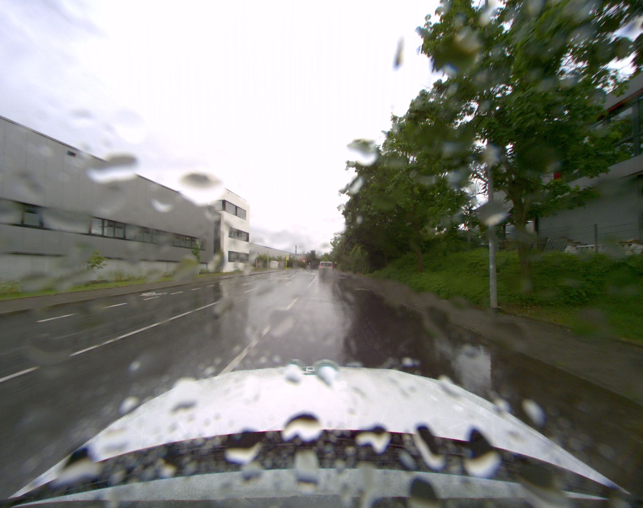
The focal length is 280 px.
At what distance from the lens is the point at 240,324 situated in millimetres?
6873

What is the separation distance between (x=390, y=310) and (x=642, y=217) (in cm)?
1068

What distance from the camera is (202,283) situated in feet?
63.4

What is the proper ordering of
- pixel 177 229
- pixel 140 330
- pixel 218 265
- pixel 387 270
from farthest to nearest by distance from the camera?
pixel 218 265 → pixel 177 229 → pixel 387 270 → pixel 140 330

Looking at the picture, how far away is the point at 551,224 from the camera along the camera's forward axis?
52.7 ft

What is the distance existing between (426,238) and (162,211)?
24.8m

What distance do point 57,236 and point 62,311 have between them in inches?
526

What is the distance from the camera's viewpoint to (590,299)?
26.5 feet

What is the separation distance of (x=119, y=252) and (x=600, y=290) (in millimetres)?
28100

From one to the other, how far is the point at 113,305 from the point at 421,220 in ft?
53.2

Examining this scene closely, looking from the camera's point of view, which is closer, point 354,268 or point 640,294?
point 640,294

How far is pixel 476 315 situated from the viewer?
798 cm

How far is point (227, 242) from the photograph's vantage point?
41.2 m

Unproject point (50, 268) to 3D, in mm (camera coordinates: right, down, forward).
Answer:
(-17542, 931, 16985)

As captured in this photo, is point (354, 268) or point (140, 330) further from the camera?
point (354, 268)

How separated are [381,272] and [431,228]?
1531cm

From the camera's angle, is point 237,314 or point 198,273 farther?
point 198,273

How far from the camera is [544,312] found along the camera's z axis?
765 cm

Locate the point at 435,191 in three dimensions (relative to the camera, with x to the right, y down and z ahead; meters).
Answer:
(4.28, -2.31, 10.67)

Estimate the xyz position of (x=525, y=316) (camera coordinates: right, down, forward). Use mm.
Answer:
(5381, 1649, 7486)

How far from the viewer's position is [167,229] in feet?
90.2

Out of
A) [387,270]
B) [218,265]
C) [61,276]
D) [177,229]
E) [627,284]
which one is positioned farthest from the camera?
[218,265]

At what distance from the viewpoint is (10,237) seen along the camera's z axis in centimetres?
1490
